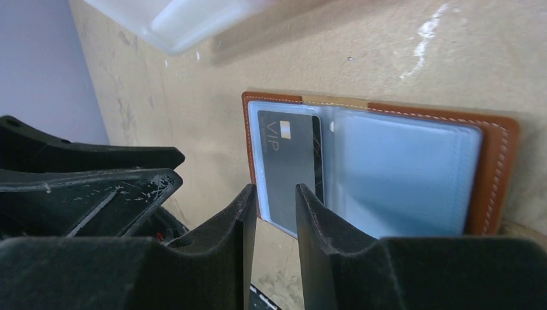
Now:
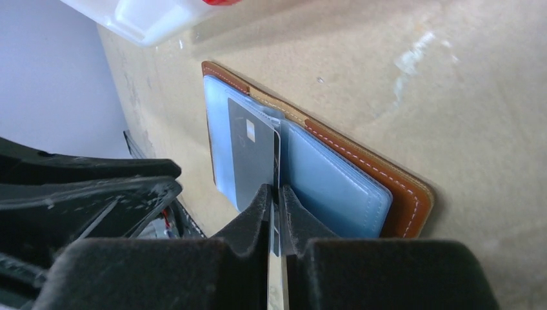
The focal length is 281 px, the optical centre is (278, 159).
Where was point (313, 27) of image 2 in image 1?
[343, 17]
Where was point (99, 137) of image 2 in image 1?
hidden
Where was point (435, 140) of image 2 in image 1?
[453, 84]
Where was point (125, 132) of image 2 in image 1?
hidden
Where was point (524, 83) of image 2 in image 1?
[516, 27]
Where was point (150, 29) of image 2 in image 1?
[187, 33]
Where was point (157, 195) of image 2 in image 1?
moved
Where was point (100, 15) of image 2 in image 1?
[137, 24]
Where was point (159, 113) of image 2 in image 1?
[161, 130]
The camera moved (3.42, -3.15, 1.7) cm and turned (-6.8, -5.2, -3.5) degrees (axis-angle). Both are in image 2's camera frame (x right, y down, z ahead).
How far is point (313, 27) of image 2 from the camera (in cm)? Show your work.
Same point in image 1: (343, 17)
Lens distortion: small
Without the rotation = (343, 17) rotated by (6.8, 5.2, 3.5) degrees = (387, -27)
Parallax in x = 387 - 313 = 74 px
Pixels from centre = 387 - 278 = 109 px
Depth = (focal length · move right - pixels from centre · move ahead) / parallax = (281 · 3.42 - 109 · 1.7) / 74 = (961.02 - 185.3) / 74 = 775.72 / 74 = 10.5 cm
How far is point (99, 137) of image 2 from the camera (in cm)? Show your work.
Same point in image 1: hidden, so can't triangulate
Estimated depth ≈ 67.6 cm
